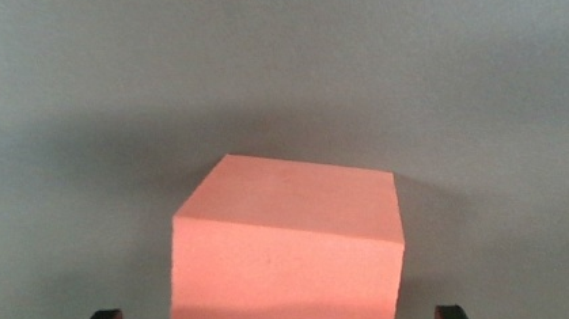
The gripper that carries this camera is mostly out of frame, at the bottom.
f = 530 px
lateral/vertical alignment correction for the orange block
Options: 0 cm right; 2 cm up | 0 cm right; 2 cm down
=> 0 cm right; 2 cm up
